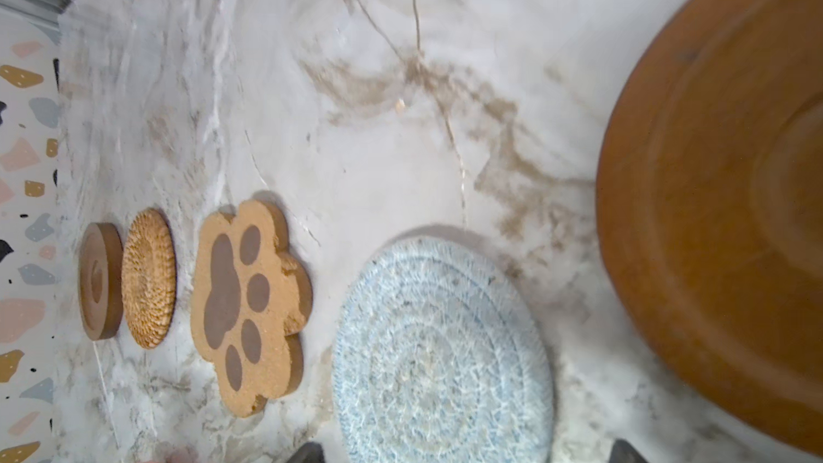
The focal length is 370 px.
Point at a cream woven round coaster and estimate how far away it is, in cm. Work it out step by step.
Position in the image: (150, 282)
Endpoints: (149, 209), (149, 348)
Apparent span = 348 − 209 = 139 px
Actual span ≈ 10.5 cm
Distance = focal length × actual span / apparent span = 370 × 10.5 / 139 = 27.9 cm
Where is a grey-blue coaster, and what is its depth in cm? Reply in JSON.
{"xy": [442, 380], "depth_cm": 13.4}
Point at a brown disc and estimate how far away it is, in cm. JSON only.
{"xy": [99, 246], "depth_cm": 35.6}
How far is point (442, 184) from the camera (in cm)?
14.4
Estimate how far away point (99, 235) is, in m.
0.352
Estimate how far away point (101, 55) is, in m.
0.392
